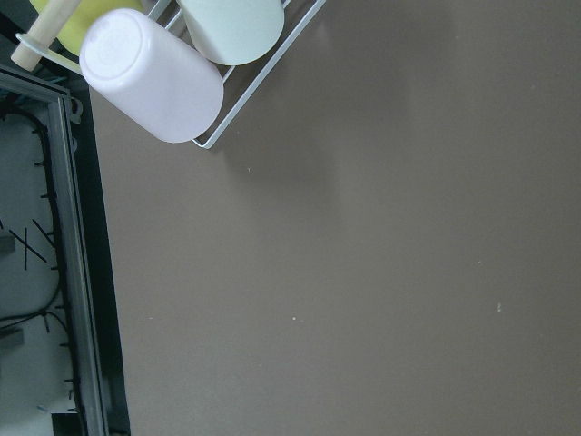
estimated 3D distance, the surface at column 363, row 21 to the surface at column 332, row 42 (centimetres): 3.4
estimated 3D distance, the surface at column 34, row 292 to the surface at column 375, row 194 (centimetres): 124.5
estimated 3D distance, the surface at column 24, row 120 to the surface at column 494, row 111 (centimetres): 134.5
